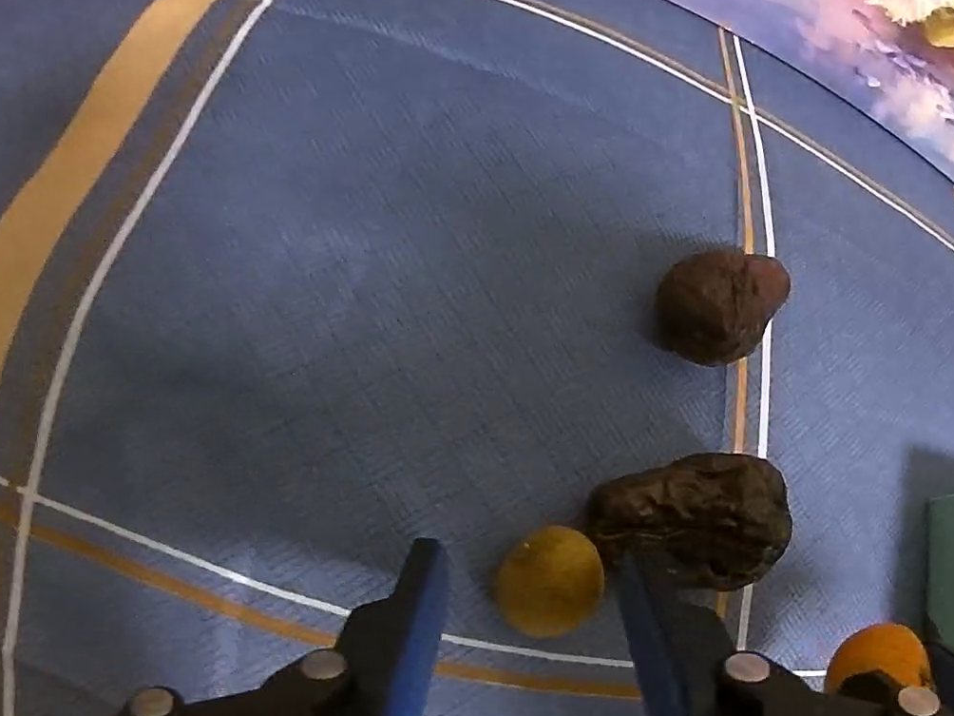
Which direction would be a mistaken instruction for sliding from the small yellow fruit near (x=548, y=580) over to the wrinkled dark date in this image, right or left? -> left
Looking at the front of a transparency of this image, is the small yellow fruit near (x=548, y=580) on the left or right of the wrinkled dark date? -> left
